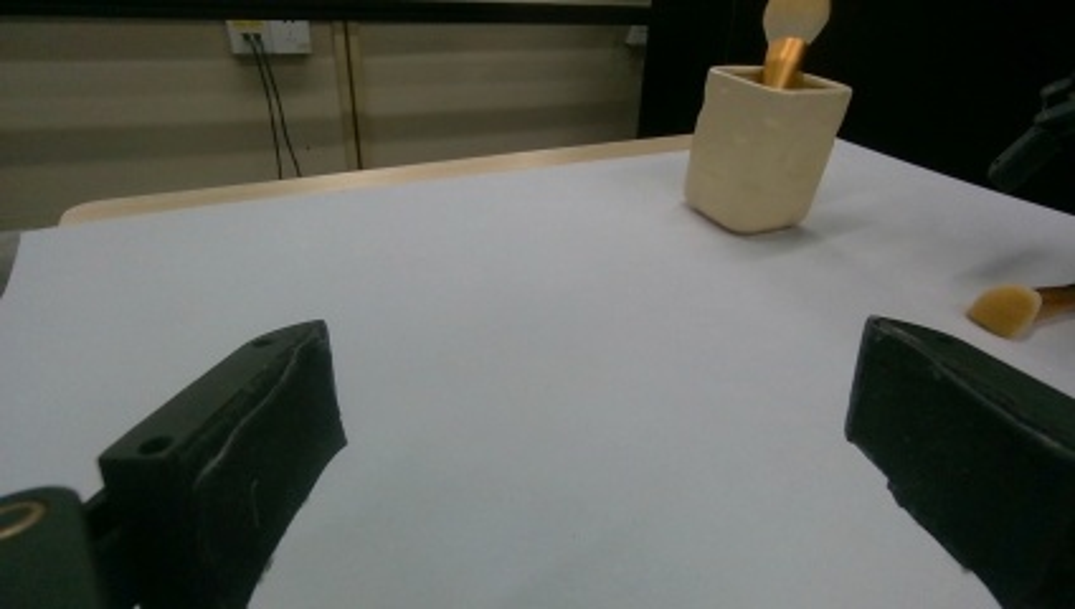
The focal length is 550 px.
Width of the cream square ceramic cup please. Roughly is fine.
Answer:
Approximately 10 centimeters
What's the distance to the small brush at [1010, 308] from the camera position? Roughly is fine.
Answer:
Approximately 33 centimeters
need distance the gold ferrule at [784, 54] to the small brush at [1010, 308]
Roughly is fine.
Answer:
Approximately 22 centimeters
